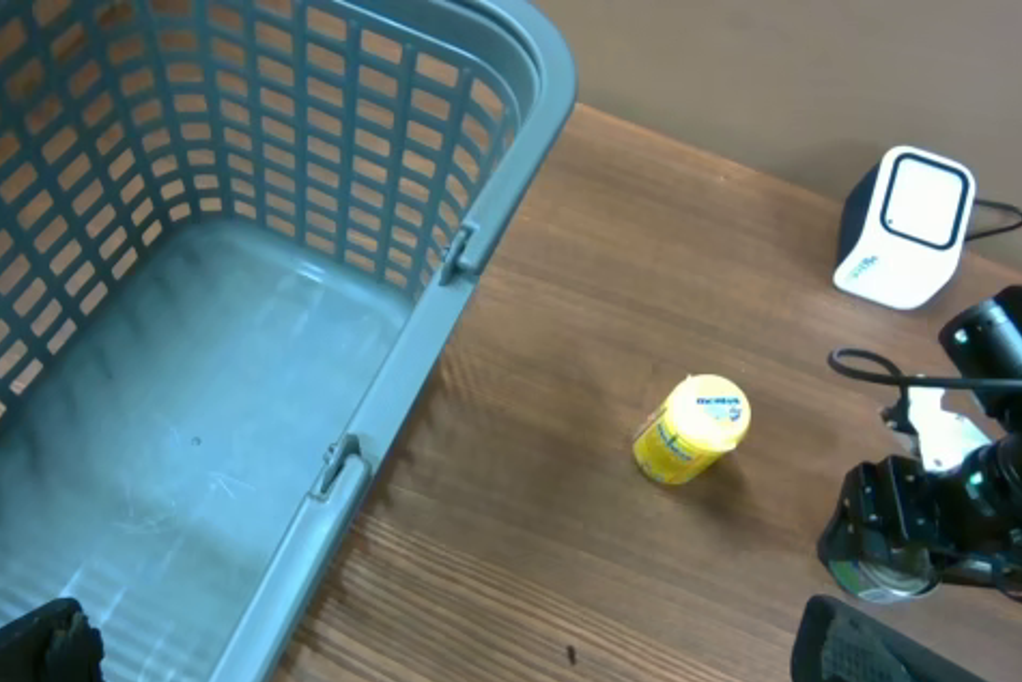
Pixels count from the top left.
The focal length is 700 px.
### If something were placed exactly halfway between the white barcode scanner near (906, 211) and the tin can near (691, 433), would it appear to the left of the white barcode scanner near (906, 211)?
Yes.

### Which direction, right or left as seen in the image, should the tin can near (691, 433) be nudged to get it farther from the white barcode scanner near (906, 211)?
Left.

